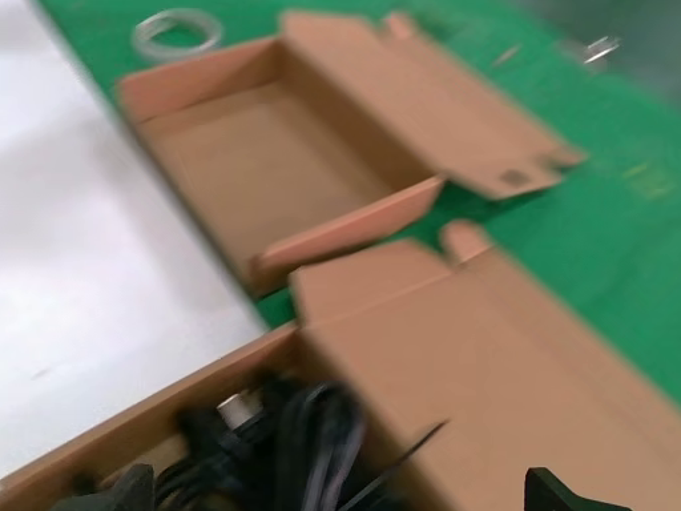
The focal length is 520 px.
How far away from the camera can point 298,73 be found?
542 mm

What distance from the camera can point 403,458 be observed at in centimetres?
28.7

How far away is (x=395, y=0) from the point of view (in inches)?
28.75

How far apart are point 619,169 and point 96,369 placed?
21.25 inches

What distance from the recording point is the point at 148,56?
0.560m

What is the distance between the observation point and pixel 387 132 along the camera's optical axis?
1.560 ft

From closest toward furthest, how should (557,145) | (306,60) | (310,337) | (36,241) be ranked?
1. (310,337)
2. (36,241)
3. (306,60)
4. (557,145)

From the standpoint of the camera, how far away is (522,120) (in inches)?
23.54

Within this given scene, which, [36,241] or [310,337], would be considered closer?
[310,337]

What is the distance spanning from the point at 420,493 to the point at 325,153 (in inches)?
12.90

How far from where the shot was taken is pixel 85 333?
352 millimetres

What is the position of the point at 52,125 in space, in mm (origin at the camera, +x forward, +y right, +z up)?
(472, -271, 122)

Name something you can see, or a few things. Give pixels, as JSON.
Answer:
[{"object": "cables", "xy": [306, 467]}]

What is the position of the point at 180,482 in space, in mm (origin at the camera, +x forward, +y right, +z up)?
(287, -90, -128)

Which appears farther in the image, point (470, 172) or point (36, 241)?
point (470, 172)

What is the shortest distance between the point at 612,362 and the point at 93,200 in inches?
17.15

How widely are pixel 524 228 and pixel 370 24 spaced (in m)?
0.355

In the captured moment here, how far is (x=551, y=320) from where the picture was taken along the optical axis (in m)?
0.426
